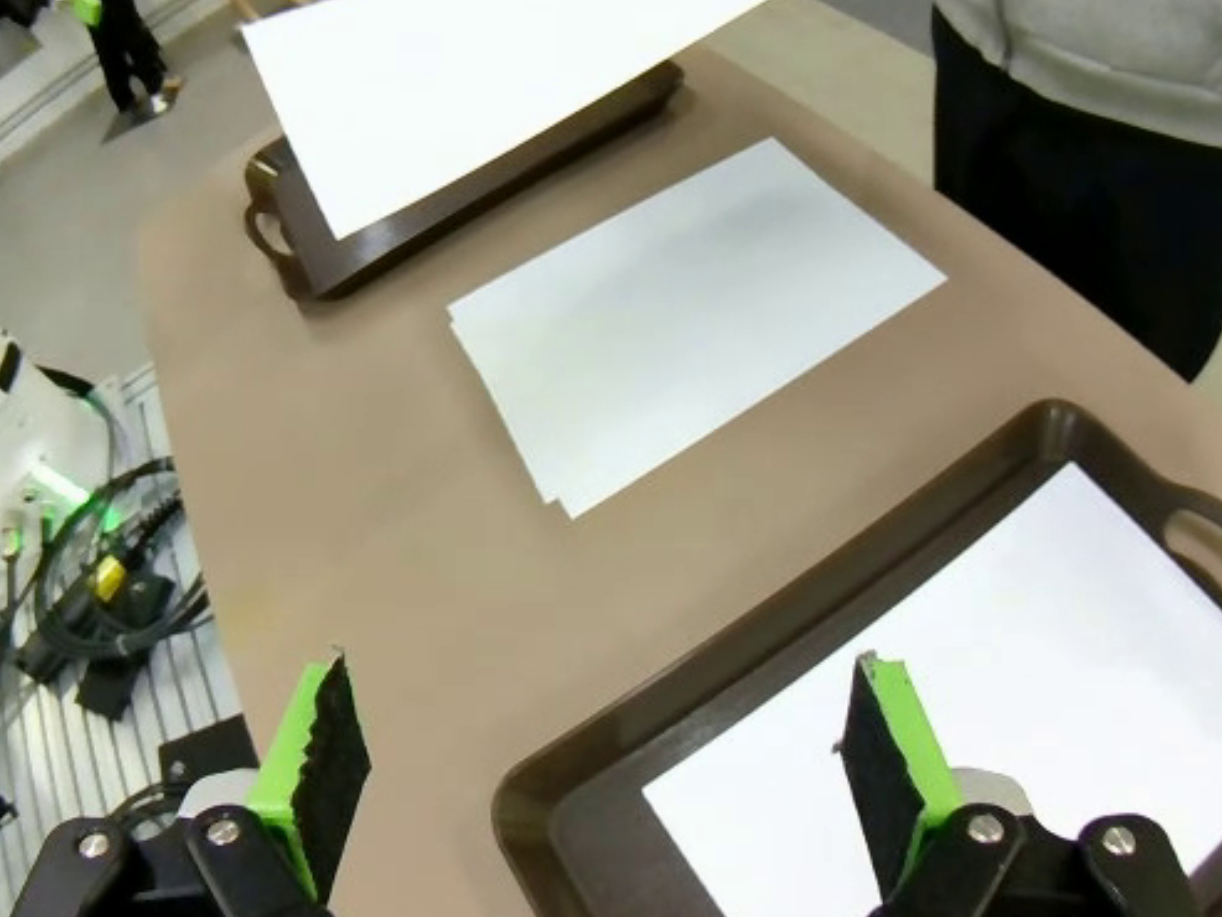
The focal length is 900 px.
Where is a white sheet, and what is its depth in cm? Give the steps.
Position in the image: (640, 333)
Endpoints: (503, 417), (856, 205)
Apparent span = sqrt((856 - 503)^2 + (417 - 205)^2) = 412 px
True span: about 29.8 cm
Distance from the camera = focal length * true span / apparent span = 900 * 29.8 / 412 = 65.1 cm
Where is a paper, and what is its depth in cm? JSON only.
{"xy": [410, 80], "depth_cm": 43.0}
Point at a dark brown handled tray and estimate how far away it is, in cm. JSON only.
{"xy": [613, 895], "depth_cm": 39.7}
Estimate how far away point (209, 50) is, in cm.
347.7
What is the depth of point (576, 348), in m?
0.62
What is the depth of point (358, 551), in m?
0.57
